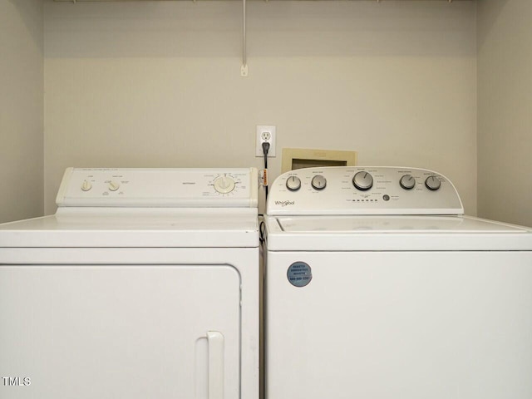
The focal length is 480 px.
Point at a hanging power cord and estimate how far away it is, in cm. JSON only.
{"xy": [266, 164], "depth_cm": 167.8}
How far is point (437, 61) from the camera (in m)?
1.709
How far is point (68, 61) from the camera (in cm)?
169.4
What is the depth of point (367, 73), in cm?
170.2
